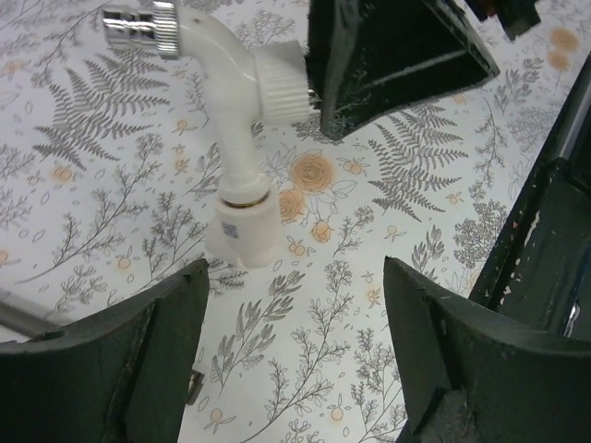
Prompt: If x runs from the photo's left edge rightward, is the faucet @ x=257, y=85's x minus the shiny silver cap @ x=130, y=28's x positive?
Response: yes

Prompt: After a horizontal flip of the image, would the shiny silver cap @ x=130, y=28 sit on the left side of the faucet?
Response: no

